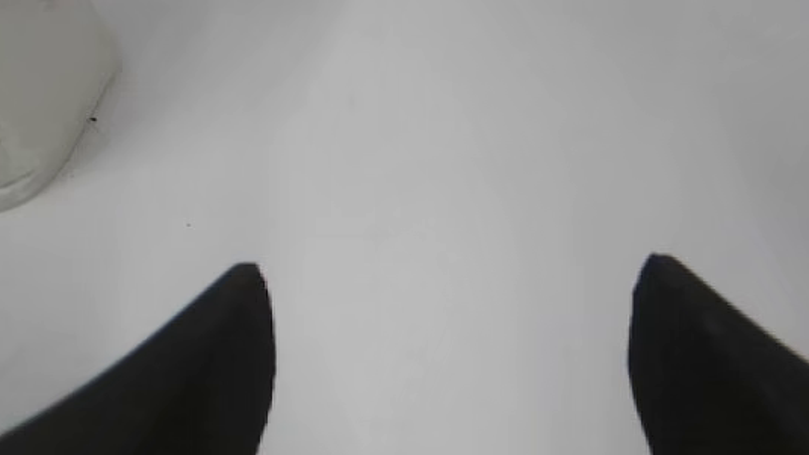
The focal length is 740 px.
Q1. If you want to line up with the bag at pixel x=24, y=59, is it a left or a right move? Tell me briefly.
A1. Confirmed: left.

